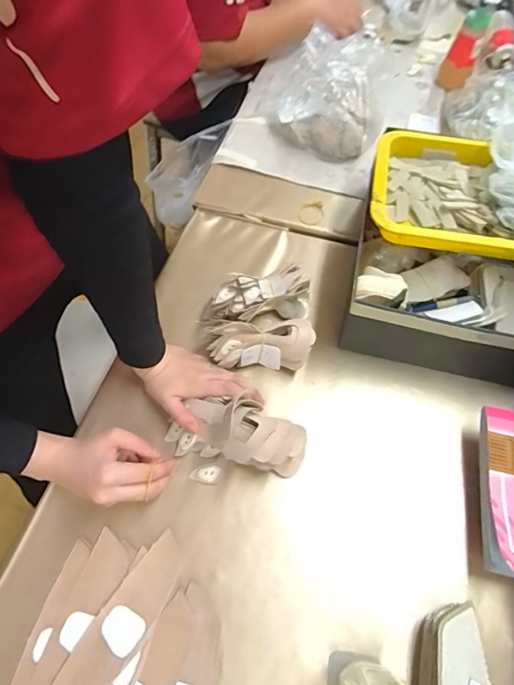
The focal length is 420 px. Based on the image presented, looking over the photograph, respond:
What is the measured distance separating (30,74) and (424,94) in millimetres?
864

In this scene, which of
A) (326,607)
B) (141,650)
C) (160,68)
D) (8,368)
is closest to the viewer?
(160,68)

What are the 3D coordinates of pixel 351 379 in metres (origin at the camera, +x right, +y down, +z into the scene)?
(0.125, 0.049, 0.553)

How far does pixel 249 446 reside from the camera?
17.87 inches

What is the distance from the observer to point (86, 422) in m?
0.532

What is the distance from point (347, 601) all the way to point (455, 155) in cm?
59.5

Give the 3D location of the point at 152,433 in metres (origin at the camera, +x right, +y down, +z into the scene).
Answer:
(-0.128, 0.112, 0.514)

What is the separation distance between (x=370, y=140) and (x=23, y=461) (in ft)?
2.377

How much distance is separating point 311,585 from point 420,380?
28.0cm

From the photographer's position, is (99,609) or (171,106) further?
(171,106)

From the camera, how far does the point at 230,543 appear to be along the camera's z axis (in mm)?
455

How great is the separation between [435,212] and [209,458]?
17.19 inches

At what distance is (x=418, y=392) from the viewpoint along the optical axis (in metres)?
0.543

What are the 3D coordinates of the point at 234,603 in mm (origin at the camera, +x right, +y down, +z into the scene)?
(-22, 265, 424)

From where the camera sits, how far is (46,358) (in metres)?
0.699

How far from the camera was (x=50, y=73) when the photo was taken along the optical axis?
20.5 cm

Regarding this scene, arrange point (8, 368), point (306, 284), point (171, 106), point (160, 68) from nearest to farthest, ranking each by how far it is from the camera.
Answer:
point (160, 68) → point (306, 284) → point (8, 368) → point (171, 106)

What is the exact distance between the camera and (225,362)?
0.518 metres

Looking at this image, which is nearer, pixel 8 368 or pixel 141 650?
pixel 141 650

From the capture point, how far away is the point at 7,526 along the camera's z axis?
112.4 cm

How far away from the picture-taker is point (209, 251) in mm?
650

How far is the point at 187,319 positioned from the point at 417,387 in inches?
12.65

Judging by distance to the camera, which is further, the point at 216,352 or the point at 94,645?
the point at 216,352
